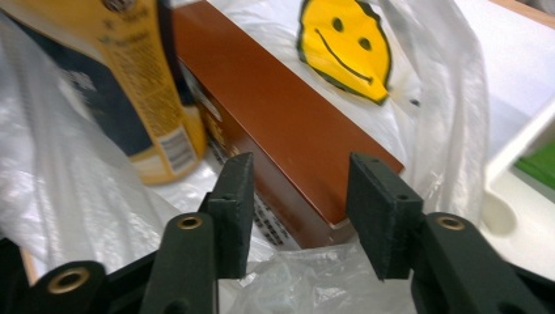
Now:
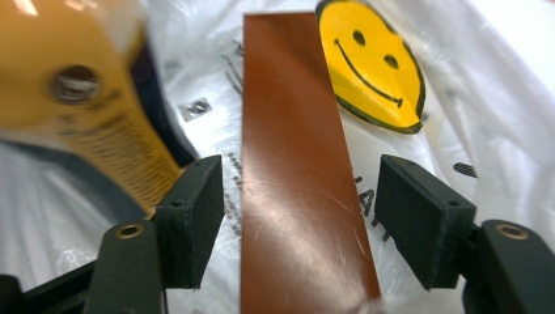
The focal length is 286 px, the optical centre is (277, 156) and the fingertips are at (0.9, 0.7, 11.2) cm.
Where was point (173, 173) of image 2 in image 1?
[177, 107]
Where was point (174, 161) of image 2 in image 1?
[178, 95]
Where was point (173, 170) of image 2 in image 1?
[177, 104]
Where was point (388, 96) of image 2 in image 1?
[361, 75]
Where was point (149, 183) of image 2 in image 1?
[158, 111]
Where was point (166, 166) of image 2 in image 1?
[173, 98]
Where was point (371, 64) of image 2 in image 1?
[347, 48]
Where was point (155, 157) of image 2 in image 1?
[165, 86]
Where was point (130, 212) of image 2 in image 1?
[138, 141]
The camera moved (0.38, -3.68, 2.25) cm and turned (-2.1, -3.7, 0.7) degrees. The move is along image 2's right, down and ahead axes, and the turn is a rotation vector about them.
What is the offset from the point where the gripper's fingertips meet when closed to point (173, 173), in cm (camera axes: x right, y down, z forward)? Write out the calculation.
Match in image 1: (177, 107)
Lens distortion: small
Corrected for the turn = (177, 107) rotated by (2.1, 3.7, -0.7) degrees = (196, 98)
Parallax in y = 98 − 173 = -75 px
Pixels from centre = 98 − 156 = -58 px
Depth = (focal length × move down − pixels from centre × move ahead) / parallax = (286 × (-3.68) − (-58) × 2.25) / (-75) = (-1052.48 − (-130.5)) / (-75) = -921.98 / (-75) = 12.3 cm
Right of the camera = (x − centre x) × depth / focal length = (173 − 277) × 12.3 / 286 = -4.5 cm
Down from the camera = (y − centre y) × depth / focal length = (173 − 156) × 12.3 / 286 = 0.7 cm
Offset = (right, down, depth) − fingertips = (-4.5, 0.7, 12.3) − (0.9, 0.7, 11.2) = (-5.4, 0.0, 1.1) cm
Between the fingers? no
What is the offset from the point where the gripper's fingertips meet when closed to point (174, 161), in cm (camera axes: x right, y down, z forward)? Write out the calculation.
Match in image 1: (178, 95)
Lens distortion: small
Corrected for the turn = (178, 95) rotated by (2.1, 3.7, -0.7) degrees = (197, 86)
Parallax in y = 86 − 161 = -75 px
Pixels from centre = 86 − 156 = -70 px
Depth = (focal length × move down − pixels from centre × move ahead) / parallax = (286 × (-3.68) − (-70) × 2.25) / (-75) = (-1052.48 − (-157.5)) / (-75) = -894.98 / (-75) = 11.9 cm
Right of the camera = (x − centre x) × depth / focal length = (174 − 277) × 11.9 / 286 = -4.3 cm
Down from the camera = (y − centre y) × depth / focal length = (161 − 156) × 11.9 / 286 = 0.2 cm
Offset = (right, down, depth) − fingertips = (-4.3, 0.2, 11.9) − (0.9, 0.7, 11.2) = (-5.2, -0.5, 0.7) cm
Between the fingers? no
